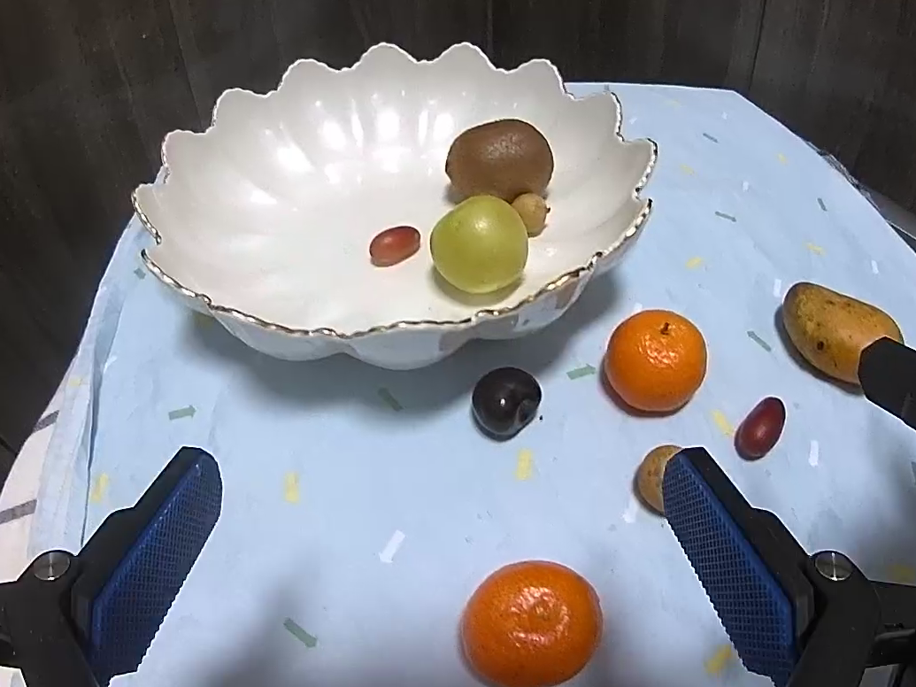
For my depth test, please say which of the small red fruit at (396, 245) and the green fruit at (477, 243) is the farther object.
the small red fruit
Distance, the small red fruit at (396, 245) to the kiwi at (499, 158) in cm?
7.7 cm
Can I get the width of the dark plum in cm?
3.2 cm
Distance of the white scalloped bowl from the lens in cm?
35.8 cm
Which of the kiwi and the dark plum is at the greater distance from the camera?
the kiwi
